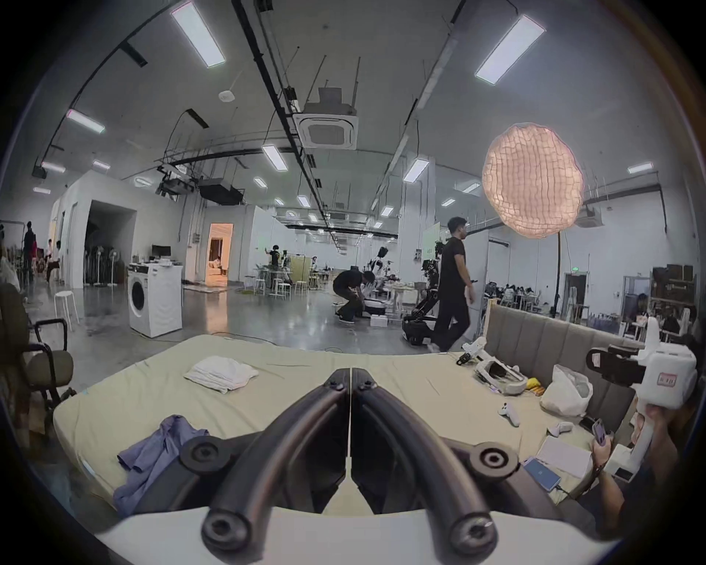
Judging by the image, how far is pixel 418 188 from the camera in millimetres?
6280

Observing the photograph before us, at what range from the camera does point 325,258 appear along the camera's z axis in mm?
7552

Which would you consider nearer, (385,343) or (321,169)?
(385,343)

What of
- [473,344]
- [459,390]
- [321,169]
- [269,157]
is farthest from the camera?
[321,169]

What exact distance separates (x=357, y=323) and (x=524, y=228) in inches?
124.09

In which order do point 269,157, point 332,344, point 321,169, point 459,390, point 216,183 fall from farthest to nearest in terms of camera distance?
point 321,169 → point 216,183 → point 269,157 → point 332,344 → point 459,390

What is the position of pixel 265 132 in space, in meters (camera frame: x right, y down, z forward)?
(-2.727, -4.666, 4.990)

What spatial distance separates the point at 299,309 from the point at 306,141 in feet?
11.49

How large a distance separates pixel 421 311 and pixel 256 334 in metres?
2.40

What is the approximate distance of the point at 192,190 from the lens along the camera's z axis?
5469 mm

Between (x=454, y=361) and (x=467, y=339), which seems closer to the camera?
(x=454, y=361)

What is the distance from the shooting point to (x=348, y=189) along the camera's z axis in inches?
327.59

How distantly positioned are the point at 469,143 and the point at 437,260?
4.84m

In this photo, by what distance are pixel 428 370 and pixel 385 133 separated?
21.125 ft

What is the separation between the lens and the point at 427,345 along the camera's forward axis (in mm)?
2800

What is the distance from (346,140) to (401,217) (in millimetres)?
3719

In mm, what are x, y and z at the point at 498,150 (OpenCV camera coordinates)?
(1060, -973, 1076)

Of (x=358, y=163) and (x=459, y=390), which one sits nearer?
(x=459, y=390)

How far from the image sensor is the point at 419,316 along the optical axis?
295.2 cm

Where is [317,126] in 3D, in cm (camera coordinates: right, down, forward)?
(-57.7, -253.4, 271.3)

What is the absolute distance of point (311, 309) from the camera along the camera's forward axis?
4.70m

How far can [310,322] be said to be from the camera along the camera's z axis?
3.64 meters

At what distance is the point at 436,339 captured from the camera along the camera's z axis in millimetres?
2592
